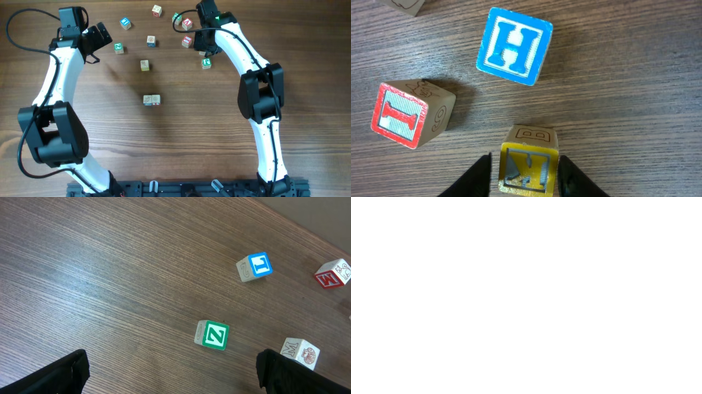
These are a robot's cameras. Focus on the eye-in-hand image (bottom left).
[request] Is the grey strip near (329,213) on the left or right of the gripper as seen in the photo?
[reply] right
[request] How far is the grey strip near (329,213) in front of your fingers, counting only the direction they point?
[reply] about 227 mm
